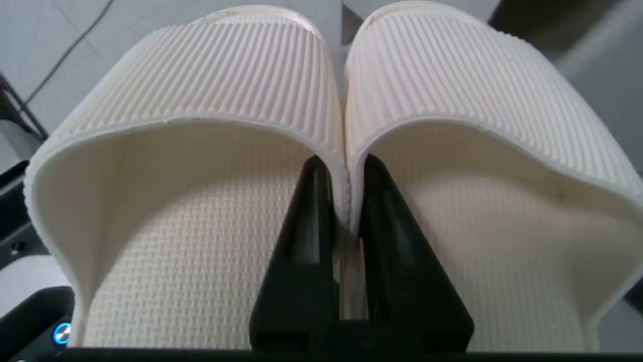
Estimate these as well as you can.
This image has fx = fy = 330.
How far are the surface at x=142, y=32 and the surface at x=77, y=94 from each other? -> 21 cm
